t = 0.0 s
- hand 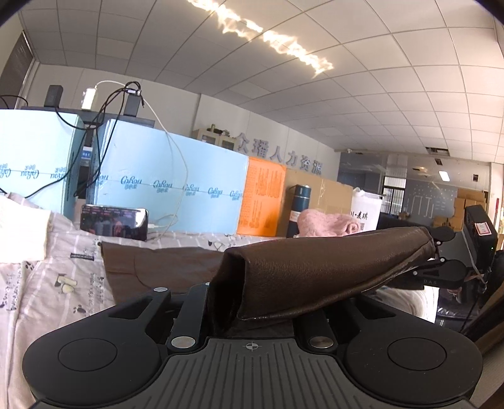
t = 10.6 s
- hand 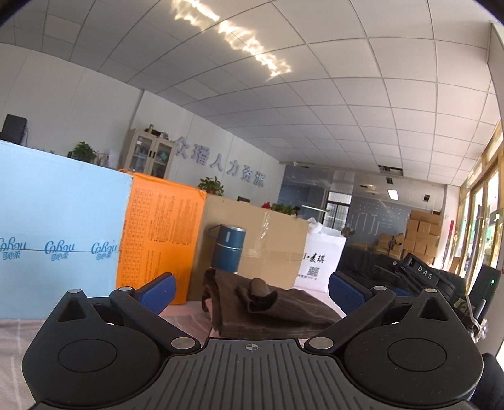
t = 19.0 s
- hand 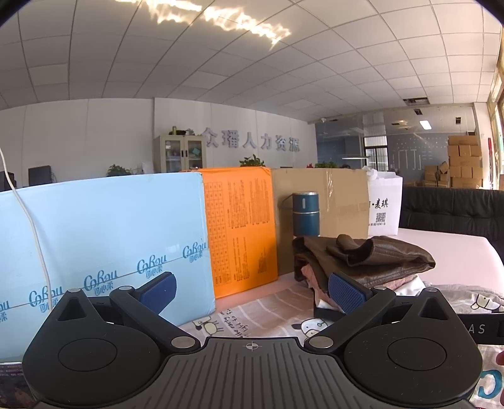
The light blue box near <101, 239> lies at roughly 26.8 centimeters from the camera.
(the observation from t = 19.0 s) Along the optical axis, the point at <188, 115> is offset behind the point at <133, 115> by 57.5 centimeters.
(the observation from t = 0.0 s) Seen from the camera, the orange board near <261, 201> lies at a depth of 88.6 centimeters.
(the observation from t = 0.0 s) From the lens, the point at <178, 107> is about 393.5 centimeters away.
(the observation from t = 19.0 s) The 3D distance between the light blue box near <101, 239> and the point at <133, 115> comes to 404.8 centimeters.
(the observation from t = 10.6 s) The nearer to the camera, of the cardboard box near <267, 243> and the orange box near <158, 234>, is the orange box.
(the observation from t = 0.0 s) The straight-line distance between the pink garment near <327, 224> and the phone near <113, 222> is 63.9 centimeters.
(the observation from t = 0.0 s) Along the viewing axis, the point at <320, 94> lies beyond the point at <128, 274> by 301.0 centimeters.
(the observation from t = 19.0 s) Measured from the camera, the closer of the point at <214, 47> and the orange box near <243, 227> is the orange box near <243, 227>.
